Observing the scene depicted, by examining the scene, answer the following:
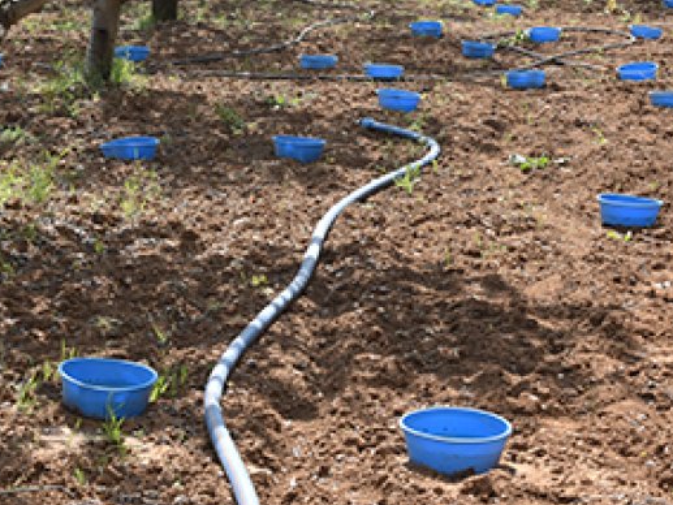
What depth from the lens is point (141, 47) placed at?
471 inches

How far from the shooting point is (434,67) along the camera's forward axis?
11665 millimetres

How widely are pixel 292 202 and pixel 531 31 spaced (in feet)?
20.3

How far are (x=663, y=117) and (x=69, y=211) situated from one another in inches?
174

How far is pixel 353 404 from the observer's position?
489 cm

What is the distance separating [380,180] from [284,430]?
3088mm

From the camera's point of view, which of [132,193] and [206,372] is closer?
[206,372]

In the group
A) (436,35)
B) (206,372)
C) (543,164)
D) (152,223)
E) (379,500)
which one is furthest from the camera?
(436,35)

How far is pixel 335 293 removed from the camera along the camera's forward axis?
19.7 ft

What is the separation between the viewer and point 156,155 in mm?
8216

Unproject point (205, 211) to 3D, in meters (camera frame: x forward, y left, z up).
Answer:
(7.11, 0.65, 0.20)

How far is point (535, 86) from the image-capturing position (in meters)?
10.9

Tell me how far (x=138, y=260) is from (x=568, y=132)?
3.93 metres

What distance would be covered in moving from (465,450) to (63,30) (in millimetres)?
9680

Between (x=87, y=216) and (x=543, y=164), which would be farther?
(x=543, y=164)

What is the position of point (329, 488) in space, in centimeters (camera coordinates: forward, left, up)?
(423, 2, -70)

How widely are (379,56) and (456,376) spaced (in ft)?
24.1

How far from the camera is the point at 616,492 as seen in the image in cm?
420

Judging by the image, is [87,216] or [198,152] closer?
[87,216]

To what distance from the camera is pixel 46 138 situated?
850 centimetres

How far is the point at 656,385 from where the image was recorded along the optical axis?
5.09 meters

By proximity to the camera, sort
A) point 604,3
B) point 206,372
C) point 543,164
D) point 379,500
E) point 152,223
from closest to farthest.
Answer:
1. point 379,500
2. point 206,372
3. point 152,223
4. point 543,164
5. point 604,3

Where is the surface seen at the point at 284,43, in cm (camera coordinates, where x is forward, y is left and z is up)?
(1256, 46, 184)
